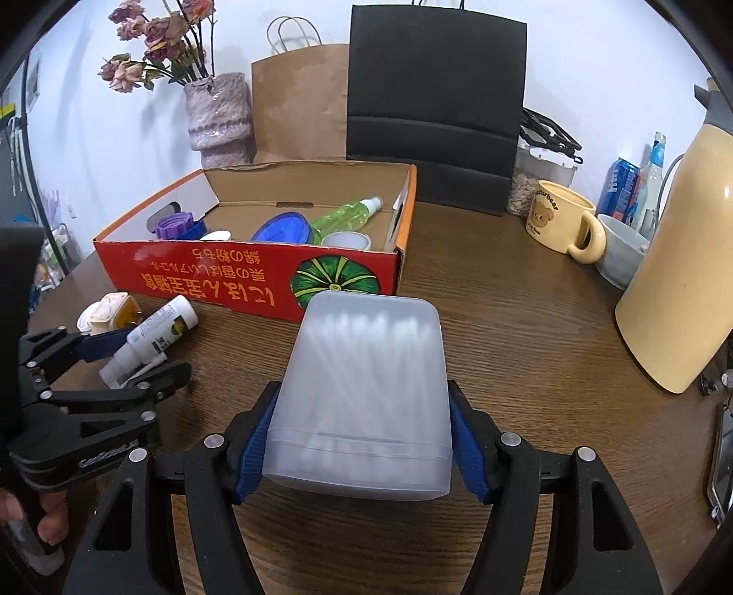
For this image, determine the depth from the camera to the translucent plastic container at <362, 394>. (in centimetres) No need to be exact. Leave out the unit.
9
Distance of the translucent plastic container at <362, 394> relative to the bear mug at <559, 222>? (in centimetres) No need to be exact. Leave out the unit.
35
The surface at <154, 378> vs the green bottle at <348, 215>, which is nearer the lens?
surface at <154, 378>
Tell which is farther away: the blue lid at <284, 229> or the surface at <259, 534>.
blue lid at <284, 229>
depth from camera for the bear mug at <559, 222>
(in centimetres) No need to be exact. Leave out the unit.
29
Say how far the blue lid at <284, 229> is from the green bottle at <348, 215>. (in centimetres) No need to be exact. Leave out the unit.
8
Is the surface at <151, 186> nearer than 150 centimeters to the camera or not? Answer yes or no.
yes
